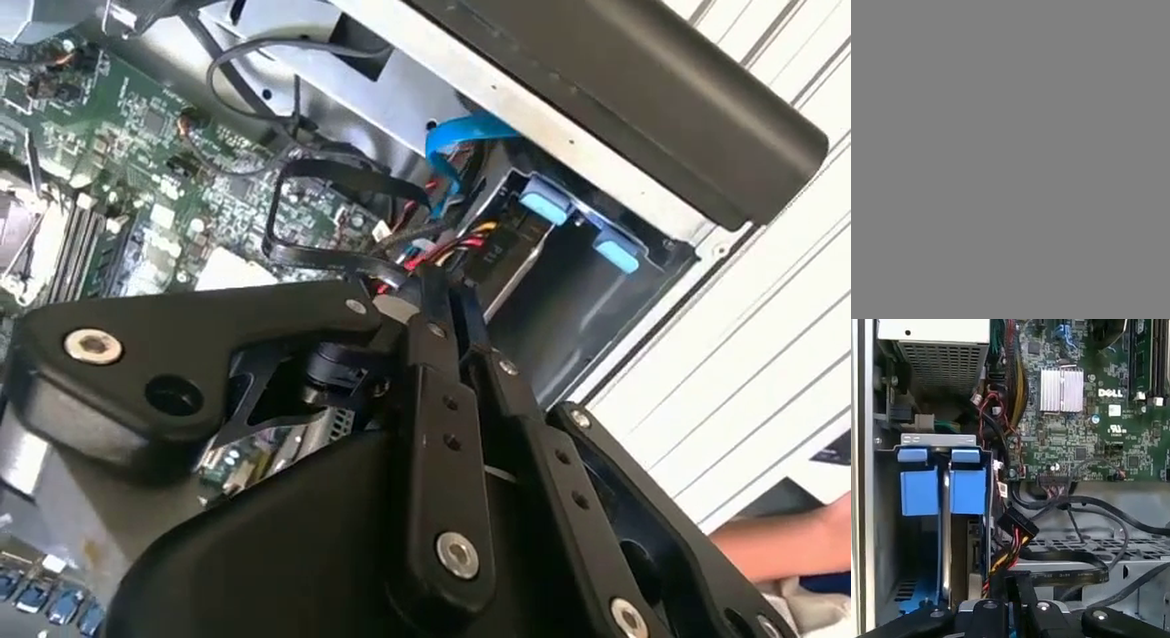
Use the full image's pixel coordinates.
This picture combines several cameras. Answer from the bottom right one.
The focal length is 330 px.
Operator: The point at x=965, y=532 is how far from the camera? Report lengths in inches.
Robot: 8.0 inches
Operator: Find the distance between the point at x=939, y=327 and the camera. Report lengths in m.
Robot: 0.181 meters
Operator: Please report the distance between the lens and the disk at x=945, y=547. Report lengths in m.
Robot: 0.202 meters
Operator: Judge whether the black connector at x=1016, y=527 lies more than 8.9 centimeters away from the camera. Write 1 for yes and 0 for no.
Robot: 1
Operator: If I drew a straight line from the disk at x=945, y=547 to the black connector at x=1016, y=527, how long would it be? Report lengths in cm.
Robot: 4.6 centimeters
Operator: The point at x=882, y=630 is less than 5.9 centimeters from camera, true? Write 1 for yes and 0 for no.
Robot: 0
